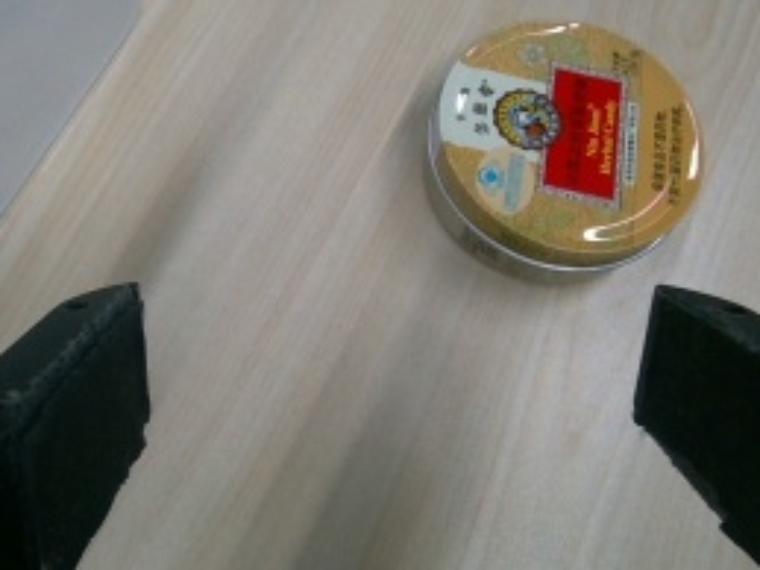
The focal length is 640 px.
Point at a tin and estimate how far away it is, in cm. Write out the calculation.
Location: (564, 148)
Endpoints: (429, 149), (699, 149)
Size in the image = 699 − 429 = 270 px
Real size ≈ 7.0 cm
Distance from the camera = focal length × real size ÷ size in the image = 640 × 7.0 ÷ 270 = 16.6 cm
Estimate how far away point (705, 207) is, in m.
0.19
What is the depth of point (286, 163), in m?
0.18
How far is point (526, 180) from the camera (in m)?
0.16
